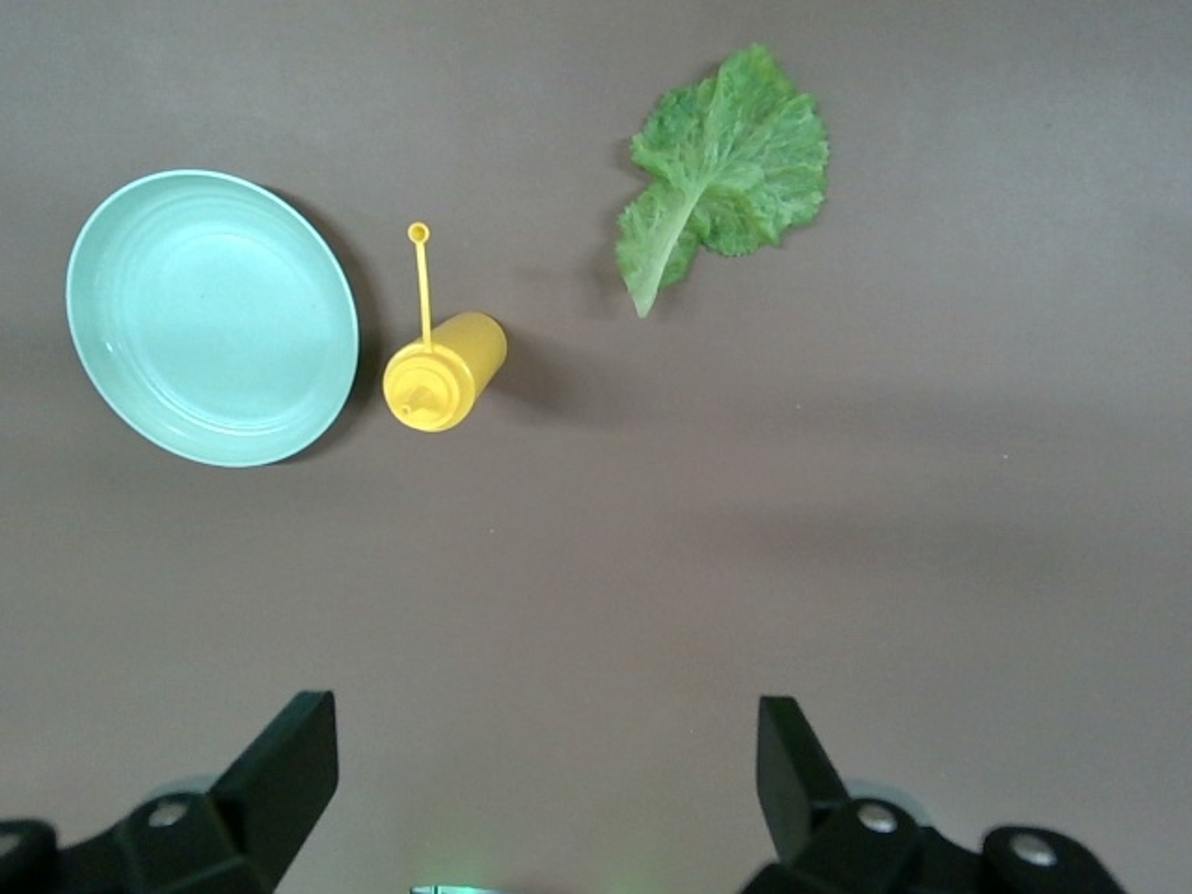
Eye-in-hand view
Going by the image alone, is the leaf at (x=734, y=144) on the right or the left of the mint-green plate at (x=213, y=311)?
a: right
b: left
a
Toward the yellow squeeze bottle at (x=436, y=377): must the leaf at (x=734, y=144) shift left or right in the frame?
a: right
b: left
b
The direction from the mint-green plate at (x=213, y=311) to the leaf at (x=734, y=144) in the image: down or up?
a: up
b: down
a
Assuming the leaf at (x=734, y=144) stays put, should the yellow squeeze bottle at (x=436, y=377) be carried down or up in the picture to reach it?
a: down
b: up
b
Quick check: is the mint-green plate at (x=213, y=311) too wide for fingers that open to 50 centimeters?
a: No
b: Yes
a
